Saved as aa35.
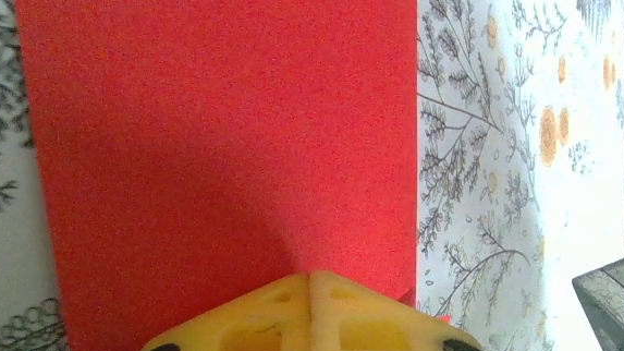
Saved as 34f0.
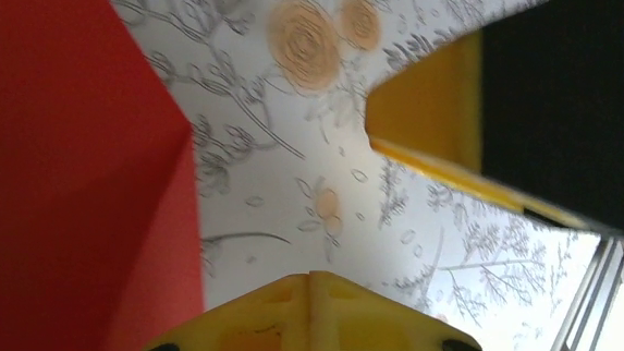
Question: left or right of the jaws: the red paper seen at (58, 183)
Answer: Left.

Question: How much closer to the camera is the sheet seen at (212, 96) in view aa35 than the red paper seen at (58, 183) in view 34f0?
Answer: 2.6 cm.

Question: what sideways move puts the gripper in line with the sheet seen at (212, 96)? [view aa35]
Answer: 1.8 cm to the left.

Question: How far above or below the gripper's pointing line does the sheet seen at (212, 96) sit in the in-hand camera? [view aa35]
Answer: 4.5 cm up.

